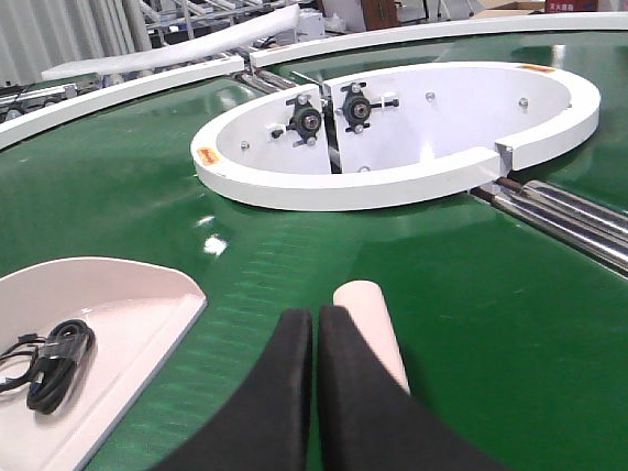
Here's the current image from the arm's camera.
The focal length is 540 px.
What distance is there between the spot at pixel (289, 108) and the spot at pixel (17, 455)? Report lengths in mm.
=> about 811 mm
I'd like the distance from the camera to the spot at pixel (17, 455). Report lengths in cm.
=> about 39.9 cm
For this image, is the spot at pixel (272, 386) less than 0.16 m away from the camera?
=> yes
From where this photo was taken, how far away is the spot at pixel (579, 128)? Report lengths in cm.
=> about 71.3 cm
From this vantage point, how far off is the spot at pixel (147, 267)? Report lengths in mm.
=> about 539 mm
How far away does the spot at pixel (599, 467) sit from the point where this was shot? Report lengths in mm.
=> about 328 mm
